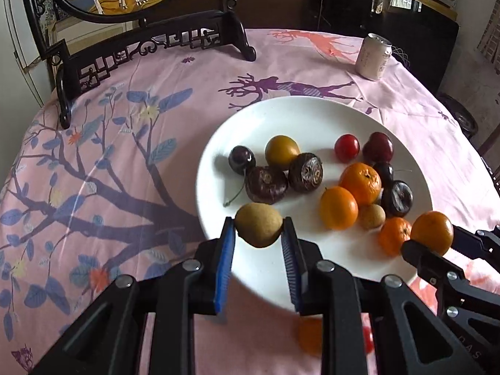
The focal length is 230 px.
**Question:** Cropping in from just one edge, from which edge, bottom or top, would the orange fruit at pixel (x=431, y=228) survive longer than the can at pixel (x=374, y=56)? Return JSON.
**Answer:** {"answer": "top"}

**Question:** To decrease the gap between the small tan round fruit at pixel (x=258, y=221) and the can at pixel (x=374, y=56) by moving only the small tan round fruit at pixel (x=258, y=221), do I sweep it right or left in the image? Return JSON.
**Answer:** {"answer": "right"}

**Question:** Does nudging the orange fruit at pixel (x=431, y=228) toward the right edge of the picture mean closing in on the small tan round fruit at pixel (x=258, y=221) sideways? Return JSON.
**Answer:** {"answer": "no"}

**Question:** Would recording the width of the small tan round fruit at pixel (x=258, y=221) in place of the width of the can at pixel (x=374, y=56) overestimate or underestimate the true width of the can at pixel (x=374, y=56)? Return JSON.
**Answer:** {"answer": "underestimate"}

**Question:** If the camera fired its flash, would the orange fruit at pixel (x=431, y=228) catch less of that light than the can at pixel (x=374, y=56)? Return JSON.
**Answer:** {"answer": "no"}

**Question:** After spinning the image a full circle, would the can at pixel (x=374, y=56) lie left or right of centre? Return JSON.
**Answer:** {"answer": "right"}

